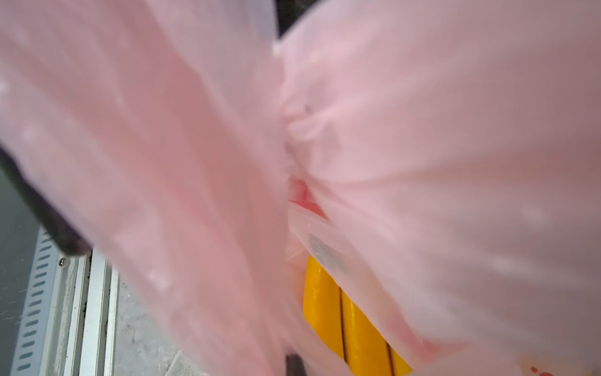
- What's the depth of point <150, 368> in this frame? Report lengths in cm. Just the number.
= 32.2
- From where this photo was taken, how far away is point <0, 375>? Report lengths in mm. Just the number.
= 347
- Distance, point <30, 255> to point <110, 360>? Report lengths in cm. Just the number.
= 19.6
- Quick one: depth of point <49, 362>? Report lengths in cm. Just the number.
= 34.2
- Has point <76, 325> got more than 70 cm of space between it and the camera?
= no
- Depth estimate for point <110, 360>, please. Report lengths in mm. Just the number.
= 333
